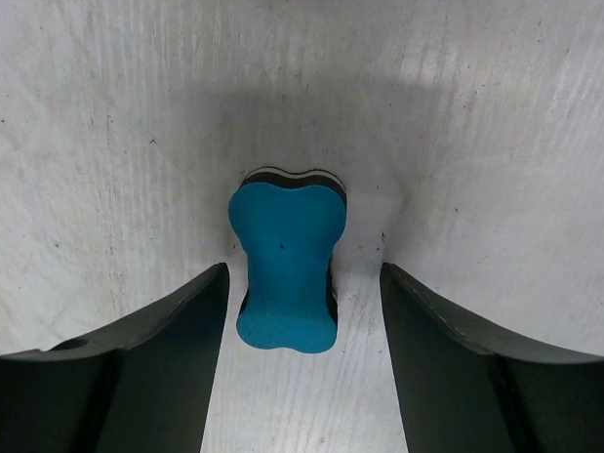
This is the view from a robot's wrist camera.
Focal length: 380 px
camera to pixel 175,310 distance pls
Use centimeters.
10cm.
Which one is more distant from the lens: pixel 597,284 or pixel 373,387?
Pixel 373,387.
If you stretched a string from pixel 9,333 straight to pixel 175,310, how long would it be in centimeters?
16cm.
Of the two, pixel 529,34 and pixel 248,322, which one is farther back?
Pixel 248,322.
